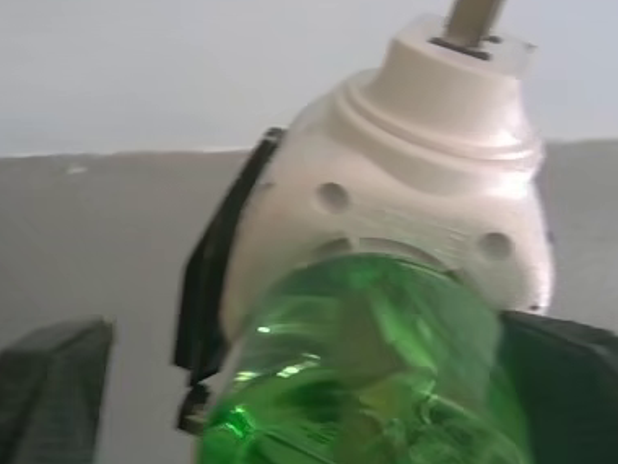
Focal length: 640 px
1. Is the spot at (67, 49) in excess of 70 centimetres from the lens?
No
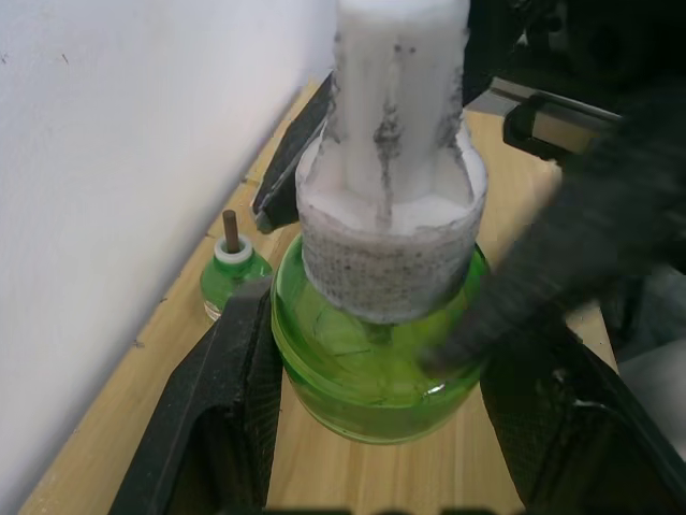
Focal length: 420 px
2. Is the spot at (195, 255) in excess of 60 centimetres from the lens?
No
